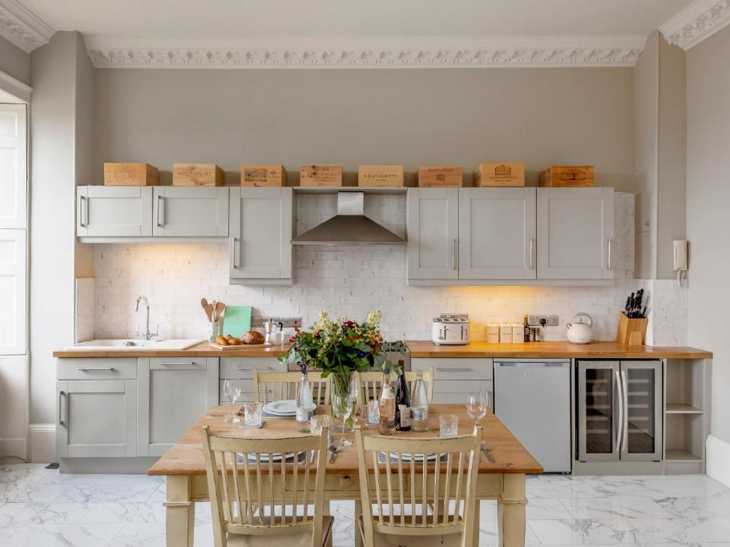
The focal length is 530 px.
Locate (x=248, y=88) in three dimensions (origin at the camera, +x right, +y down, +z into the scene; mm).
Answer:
(-1039, -1642, 4631)

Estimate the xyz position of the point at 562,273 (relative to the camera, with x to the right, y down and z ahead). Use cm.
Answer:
(162, 0, 436)

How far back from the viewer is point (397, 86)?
4.67 m

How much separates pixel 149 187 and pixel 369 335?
268 centimetres

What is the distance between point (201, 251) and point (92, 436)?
1.72 metres

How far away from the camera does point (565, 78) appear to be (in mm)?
4704

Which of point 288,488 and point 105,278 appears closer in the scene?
point 288,488

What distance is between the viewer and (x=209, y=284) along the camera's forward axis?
466cm

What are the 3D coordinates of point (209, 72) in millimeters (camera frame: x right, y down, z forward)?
(-1380, -1784, 4621)

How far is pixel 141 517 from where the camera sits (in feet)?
10.8

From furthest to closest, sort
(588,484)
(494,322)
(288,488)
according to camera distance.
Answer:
(494,322)
(588,484)
(288,488)

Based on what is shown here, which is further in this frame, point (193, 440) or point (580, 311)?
point (580, 311)

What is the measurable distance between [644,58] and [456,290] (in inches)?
99.7

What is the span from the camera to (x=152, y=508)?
11.2 feet

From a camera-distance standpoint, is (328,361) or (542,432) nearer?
(328,361)

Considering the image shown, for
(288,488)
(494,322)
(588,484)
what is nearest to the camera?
(288,488)

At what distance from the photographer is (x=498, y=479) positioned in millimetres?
2121

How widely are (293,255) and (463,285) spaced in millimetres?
1462

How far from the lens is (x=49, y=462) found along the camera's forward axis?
4.18 m

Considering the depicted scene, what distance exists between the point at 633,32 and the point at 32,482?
19.4 feet

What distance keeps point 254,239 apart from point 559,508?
2.97m

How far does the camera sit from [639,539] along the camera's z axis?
313 cm

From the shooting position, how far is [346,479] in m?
2.07
